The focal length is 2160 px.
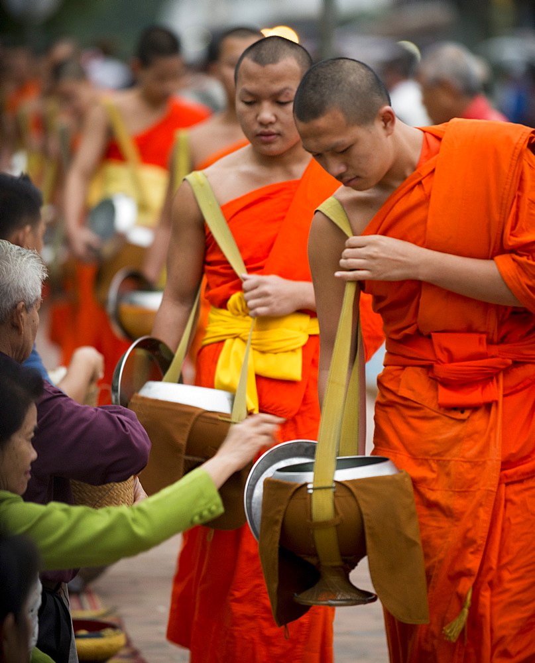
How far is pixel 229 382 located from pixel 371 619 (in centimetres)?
241

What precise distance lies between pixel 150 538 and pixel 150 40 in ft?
29.3

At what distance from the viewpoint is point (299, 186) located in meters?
7.20

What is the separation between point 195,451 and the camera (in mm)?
6437

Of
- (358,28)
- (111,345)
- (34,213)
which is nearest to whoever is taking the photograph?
(34,213)

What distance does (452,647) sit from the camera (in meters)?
5.75

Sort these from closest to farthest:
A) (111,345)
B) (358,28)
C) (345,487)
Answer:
(345,487), (111,345), (358,28)

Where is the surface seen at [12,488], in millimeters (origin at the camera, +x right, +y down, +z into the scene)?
(-526, 323, 4441)

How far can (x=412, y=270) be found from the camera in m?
5.52

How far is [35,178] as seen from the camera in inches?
870

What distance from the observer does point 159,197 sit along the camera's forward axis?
13.0 meters

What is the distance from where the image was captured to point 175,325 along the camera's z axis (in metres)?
7.45

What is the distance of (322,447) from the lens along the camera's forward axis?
5.31m

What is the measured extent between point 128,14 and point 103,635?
2313 inches

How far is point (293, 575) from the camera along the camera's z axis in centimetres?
546

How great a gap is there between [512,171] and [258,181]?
1.90 m

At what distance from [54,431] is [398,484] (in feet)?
3.12

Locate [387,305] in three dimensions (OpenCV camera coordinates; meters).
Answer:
(0.33, -0.07, 5.95)

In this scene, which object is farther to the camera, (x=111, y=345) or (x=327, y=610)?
(x=111, y=345)

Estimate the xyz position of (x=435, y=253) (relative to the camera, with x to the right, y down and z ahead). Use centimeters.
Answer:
(43, -20, 554)

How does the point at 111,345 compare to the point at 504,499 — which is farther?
the point at 111,345

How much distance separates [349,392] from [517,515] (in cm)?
56

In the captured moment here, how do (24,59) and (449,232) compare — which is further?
(24,59)
